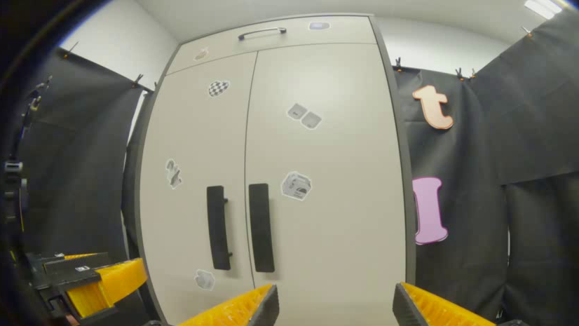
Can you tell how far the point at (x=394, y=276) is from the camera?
29.1 cm.
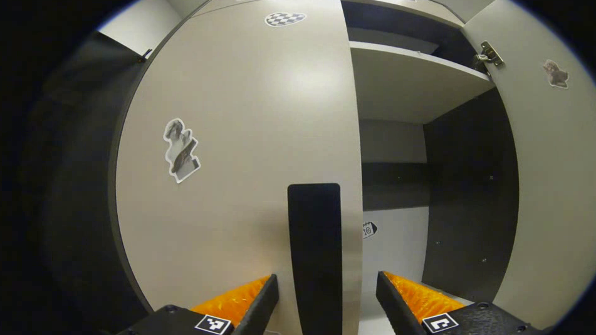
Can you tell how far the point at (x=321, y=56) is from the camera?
15.5 cm.
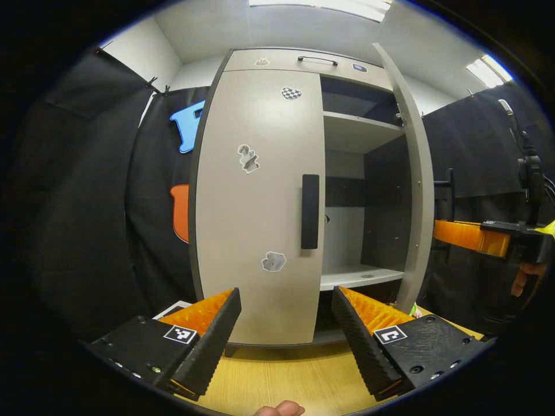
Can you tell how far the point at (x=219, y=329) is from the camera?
8.8 cm.
